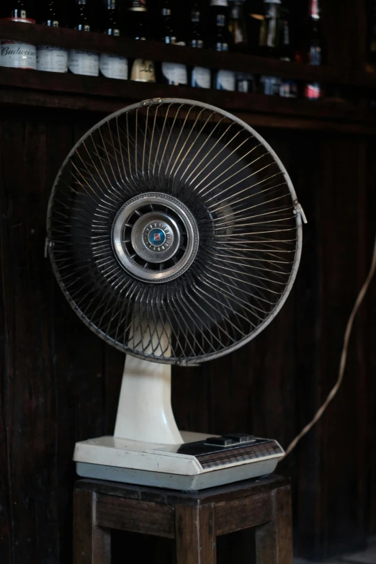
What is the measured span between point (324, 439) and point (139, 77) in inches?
45.2

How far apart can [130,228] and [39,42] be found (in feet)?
1.41

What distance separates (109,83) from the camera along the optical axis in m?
1.94

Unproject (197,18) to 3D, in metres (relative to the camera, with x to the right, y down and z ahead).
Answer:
(0.02, -0.66, 2.23)

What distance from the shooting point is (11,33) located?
5.85ft

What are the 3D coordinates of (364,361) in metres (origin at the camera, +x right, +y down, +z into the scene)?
(0.52, 0.23, 2.62)

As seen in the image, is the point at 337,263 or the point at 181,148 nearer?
the point at 181,148

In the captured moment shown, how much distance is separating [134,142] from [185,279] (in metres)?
0.40

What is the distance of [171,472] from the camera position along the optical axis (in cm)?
172

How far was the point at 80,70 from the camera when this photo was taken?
6.31ft

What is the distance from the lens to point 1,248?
188 centimetres

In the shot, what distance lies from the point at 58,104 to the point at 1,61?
145 mm

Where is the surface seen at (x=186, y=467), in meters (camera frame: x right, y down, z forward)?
(0.00, 0.35, 1.70)

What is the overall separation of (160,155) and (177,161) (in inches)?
2.1

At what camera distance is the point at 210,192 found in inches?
67.7

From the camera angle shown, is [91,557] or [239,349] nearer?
[91,557]

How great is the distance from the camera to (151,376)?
72.7 inches

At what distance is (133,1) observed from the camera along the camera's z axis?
2088mm

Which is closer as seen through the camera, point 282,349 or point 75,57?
point 75,57

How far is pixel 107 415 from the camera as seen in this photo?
2086mm

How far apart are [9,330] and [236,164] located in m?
0.60
